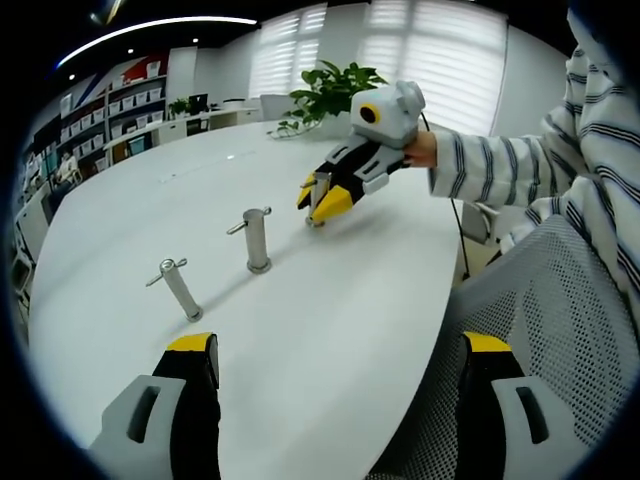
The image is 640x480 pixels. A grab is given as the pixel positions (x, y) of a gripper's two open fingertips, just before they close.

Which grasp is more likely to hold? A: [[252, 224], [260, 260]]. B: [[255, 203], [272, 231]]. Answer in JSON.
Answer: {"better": "A", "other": "finger_hits_object"}

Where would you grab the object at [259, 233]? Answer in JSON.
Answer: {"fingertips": [[214, 248], [285, 235]]}

